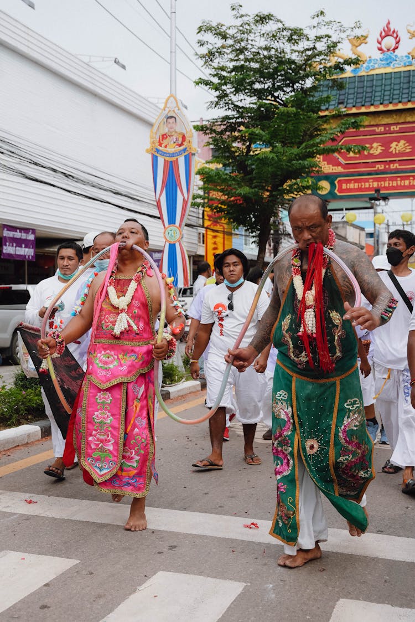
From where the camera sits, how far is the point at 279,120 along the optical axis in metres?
19.8

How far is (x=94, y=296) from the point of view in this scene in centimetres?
449

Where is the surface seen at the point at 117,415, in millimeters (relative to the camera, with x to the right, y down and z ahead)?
(-568, 657, 4199)

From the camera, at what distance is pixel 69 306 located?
549cm

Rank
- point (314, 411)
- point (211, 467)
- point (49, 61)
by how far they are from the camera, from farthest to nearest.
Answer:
point (49, 61), point (211, 467), point (314, 411)

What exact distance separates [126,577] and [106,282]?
72.6 inches

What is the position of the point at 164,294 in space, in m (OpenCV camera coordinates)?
(-0.27, -0.11, 4.22)

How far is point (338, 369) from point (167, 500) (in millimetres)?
1888

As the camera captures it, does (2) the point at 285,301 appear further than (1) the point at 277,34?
No

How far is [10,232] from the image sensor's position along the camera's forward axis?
54.7 feet

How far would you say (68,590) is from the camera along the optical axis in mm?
3260

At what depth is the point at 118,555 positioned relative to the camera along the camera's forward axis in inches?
147

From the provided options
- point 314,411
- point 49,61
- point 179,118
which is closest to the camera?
point 314,411

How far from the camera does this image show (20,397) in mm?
7094

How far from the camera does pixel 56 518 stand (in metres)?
4.34

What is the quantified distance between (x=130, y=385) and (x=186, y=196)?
8.66 meters

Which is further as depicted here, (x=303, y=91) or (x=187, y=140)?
(x=303, y=91)

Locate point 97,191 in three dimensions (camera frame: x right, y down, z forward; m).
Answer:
(-3.37, -3.65, 20.30)

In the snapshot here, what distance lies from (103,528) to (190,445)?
8.52 ft

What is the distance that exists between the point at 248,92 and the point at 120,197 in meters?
5.27

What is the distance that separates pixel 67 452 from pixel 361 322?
251 centimetres

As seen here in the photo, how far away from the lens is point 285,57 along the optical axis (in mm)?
20578
